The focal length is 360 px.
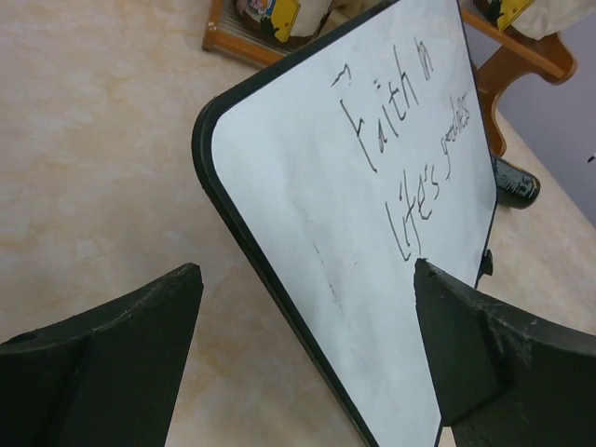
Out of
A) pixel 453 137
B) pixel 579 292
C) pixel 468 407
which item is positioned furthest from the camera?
pixel 579 292

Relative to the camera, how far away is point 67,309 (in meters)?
0.236

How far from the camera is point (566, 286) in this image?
0.535 metres

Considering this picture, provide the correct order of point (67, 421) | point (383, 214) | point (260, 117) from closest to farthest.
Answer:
1. point (67, 421)
2. point (260, 117)
3. point (383, 214)

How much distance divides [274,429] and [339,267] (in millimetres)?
144

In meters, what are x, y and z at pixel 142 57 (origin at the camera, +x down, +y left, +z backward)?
(-0.176, 0.170, -0.380)

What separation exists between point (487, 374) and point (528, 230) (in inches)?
22.39

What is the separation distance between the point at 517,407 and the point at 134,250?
26.4 centimetres

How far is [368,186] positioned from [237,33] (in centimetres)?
33.7

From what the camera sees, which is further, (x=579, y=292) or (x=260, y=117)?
(x=579, y=292)

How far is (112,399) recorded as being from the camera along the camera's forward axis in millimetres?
84

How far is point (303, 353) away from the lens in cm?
29.5

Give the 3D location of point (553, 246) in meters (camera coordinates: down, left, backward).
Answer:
(0.036, -0.403, -0.578)

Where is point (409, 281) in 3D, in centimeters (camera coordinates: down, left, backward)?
(4.1, -7.6, -26.1)

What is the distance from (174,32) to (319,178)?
13.78 inches

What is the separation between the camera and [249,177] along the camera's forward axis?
0.496 feet

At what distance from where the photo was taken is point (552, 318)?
47.9 centimetres

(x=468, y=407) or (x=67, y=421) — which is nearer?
(x=67, y=421)

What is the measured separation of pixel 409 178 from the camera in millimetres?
271

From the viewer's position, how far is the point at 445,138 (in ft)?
1.119

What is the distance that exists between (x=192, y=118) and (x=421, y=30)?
230mm

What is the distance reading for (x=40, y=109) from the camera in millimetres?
299

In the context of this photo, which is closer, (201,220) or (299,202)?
(299,202)
